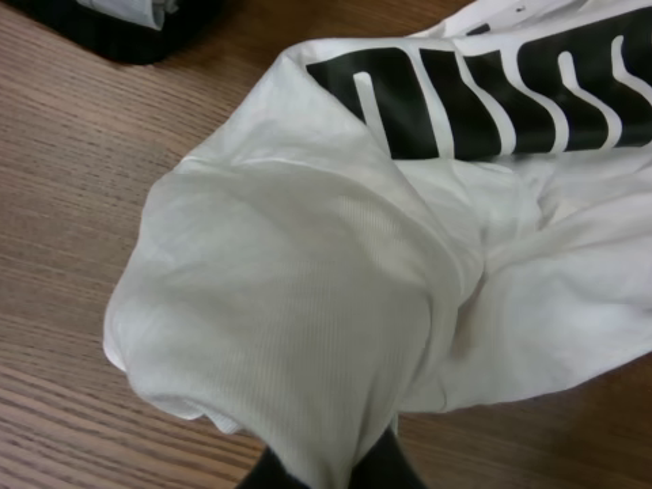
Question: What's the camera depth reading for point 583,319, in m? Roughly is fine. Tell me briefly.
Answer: The range from the camera to point 583,319 is 0.21 m.

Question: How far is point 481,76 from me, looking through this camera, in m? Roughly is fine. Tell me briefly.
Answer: Point 481,76 lies at roughly 0.20 m from the camera.

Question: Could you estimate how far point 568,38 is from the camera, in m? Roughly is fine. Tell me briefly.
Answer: Along the camera's viewing axis, point 568,38 is 0.22 m out.

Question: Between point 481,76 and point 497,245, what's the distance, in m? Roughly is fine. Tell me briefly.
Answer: The segment joining point 481,76 and point 497,245 has a length of 0.08 m.

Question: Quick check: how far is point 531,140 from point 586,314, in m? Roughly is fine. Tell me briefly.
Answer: A string stretched from point 531,140 to point 586,314 would measure 0.09 m.

